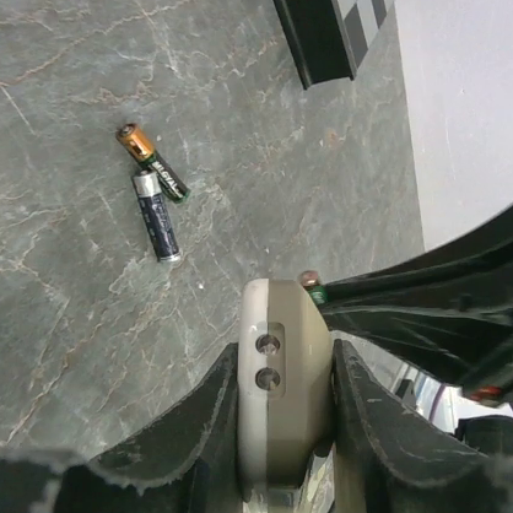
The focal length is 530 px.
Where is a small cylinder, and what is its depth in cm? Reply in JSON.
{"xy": [145, 181], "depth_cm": 22.9}
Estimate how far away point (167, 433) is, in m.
0.09
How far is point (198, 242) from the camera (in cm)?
27.3
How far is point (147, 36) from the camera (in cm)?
24.2
